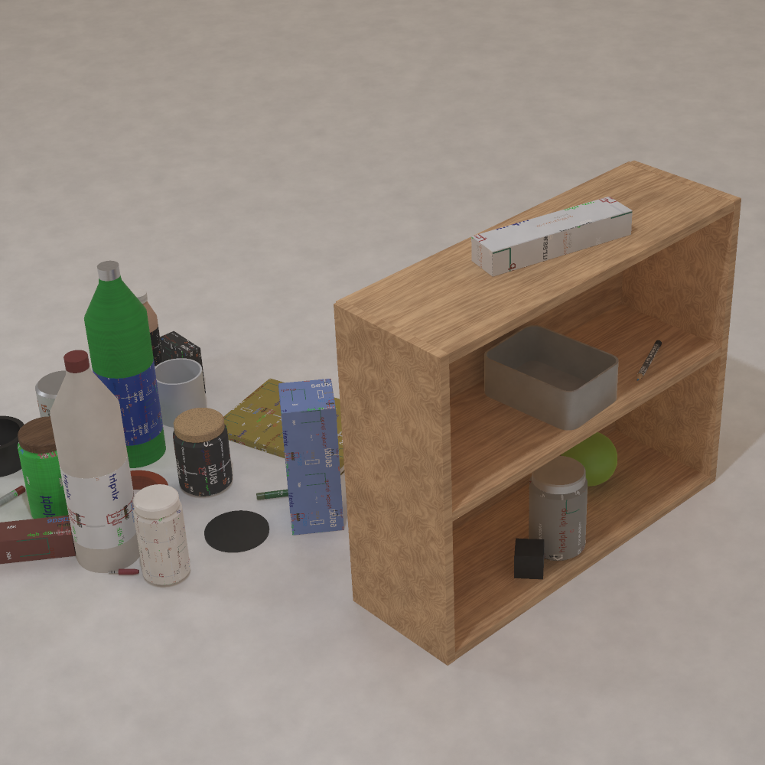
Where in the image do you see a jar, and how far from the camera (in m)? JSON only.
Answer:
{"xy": [558, 507], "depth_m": 1.953}

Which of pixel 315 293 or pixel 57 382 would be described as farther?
pixel 315 293

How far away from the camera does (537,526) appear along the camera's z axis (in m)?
1.985

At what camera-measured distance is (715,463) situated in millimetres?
2145

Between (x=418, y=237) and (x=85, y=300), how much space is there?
61.8cm

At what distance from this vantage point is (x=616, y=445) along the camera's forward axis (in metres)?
2.223

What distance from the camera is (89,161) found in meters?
3.191

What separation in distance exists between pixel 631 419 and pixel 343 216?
906 mm

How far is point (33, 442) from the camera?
2.066 m

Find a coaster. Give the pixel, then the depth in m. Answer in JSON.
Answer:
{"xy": [236, 531], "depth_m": 2.103}

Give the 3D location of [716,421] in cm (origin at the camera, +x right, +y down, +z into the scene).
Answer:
(45.6, 5.4, 210.1)

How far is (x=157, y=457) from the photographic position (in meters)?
2.258

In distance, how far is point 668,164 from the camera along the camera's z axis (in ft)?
10.057

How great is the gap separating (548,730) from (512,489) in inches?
17.36

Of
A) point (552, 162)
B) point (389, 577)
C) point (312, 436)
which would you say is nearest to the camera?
point (389, 577)

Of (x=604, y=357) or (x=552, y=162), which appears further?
(x=552, y=162)

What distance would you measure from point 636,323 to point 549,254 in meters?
0.333

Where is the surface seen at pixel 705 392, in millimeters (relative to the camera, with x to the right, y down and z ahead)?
(440, 13, 2091)

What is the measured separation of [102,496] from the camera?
197.9cm
